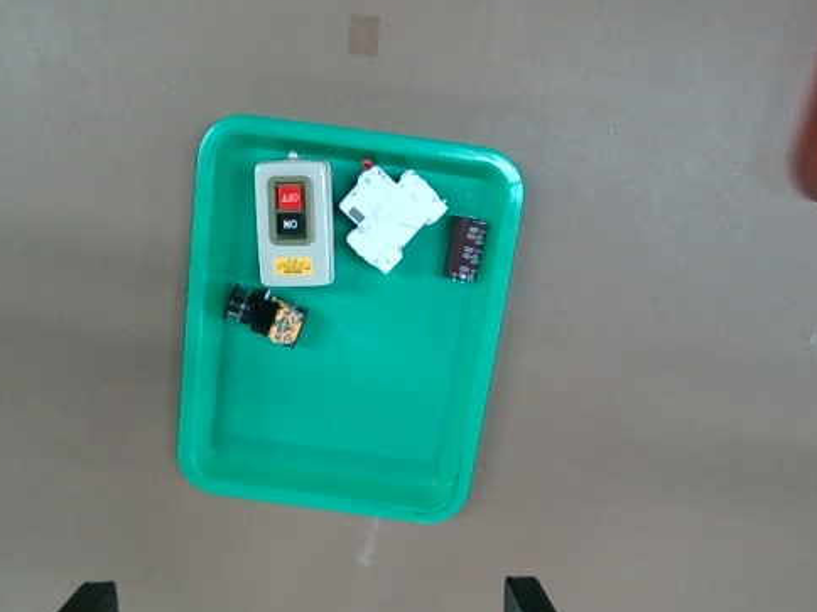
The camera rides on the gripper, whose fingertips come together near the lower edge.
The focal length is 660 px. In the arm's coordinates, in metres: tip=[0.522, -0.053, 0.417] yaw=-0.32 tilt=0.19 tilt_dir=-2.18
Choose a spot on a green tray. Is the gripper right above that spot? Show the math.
Green tray: at (357, 420)
Where the gripper would land: (370, 286)
Error right in the image ≈ -0.013 m
Error up in the image ≈ -0.125 m
Image right, in the arm's axes = (cos(yaw), sin(yaw)) = (cos(-0.32), sin(-0.32)) = (0.949, -0.315)
Image up, in the arm's axes = (-sin(yaw), cos(yaw)) = (0.315, 0.949)
Move = error right × image right + error up × image up = -0.013 × (0.949, -0.315) + (-0.125) × (0.315, 0.949) = (-0.052, -0.115) m
Target = tip + move = (0.522, -0.053) + (-0.052, -0.115) = (0.470, -0.168) m
Length of the move = √((-0.052)² + (-0.115)²) = 0.126 m
Lined up (within 0.02 m)? 0.126 ≥ 0.02, so no
